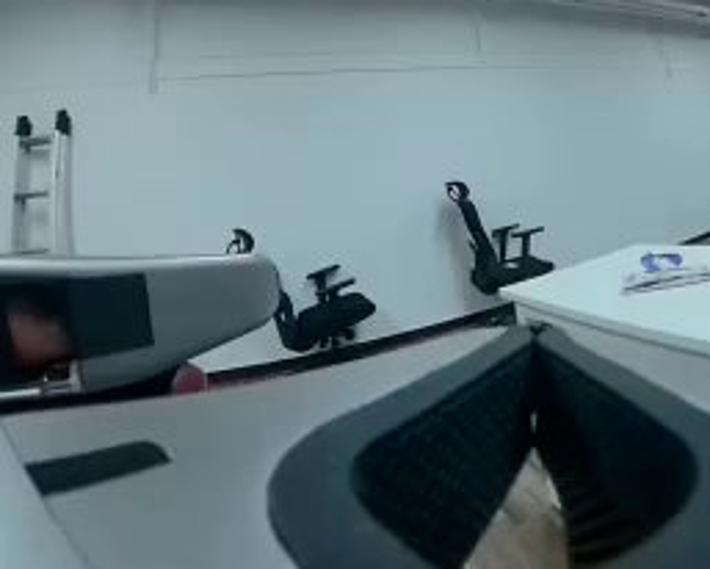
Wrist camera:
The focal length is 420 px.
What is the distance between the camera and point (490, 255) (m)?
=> It's roughly 2.820 m from the lens.
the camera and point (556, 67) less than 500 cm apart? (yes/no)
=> yes
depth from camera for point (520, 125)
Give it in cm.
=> Approximately 311.7 cm.
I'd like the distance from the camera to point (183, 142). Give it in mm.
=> Somewhere near 3018 mm.
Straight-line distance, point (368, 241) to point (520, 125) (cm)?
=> Roughly 156.8 cm.
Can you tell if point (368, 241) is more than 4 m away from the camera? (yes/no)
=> no
